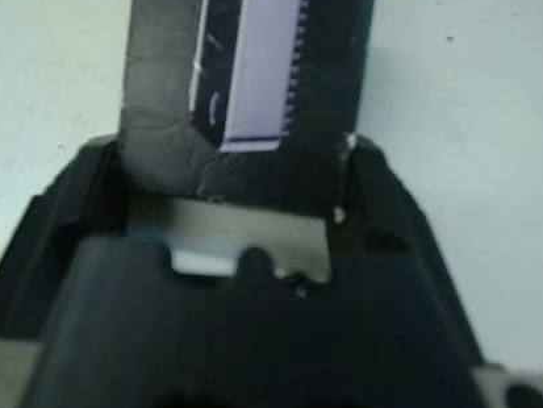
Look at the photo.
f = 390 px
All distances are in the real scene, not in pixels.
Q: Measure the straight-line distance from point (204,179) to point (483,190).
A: 9.6 cm.
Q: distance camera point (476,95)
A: 15.8 cm.
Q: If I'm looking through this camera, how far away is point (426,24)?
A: 17.3 cm.
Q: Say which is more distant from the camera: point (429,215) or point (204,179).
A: Point (429,215).
